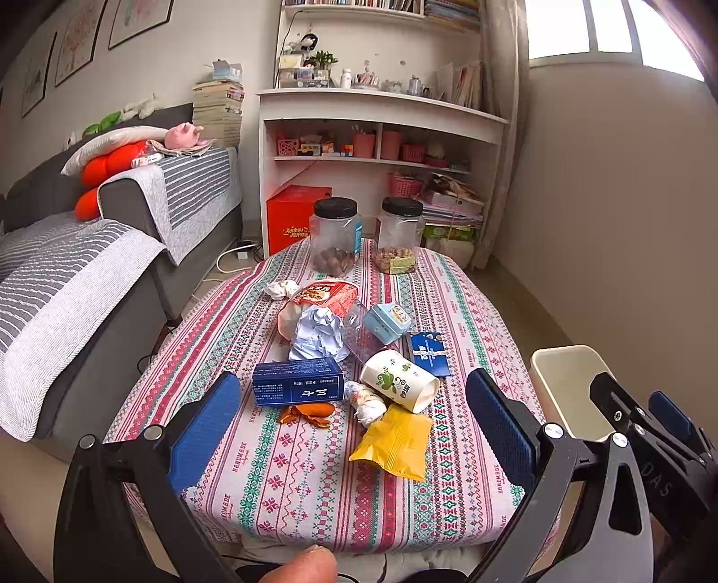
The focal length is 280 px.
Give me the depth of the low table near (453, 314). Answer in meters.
Approx. 0.531 m.
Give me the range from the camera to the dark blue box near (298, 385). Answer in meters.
Approx. 0.314 m.
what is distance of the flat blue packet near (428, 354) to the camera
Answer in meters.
Approx. 0.414 m.
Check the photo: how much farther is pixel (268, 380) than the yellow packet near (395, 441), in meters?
Approx. 0.042 m.
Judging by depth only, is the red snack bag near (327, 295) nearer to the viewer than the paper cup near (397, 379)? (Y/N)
N.
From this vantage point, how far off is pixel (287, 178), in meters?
Approx. 1.269 m.
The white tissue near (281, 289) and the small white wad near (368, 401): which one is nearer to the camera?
The small white wad.
